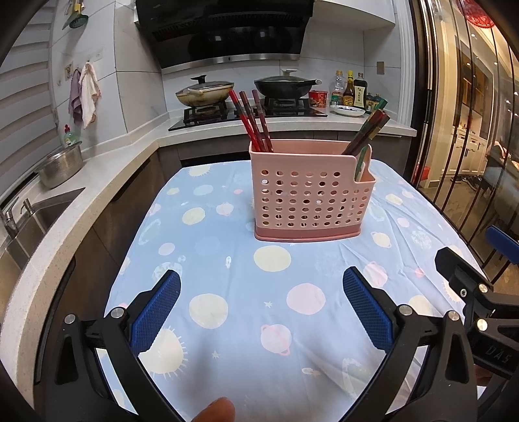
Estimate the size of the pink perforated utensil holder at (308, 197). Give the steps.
Real size ≈ 16.0 cm
Edges: (311, 139), (314, 241)
Apparent size = √((314 − 311)² + (241 − 139)²) = 102 px
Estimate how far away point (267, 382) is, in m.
0.149
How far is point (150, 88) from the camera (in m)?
0.871
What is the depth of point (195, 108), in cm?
93.8
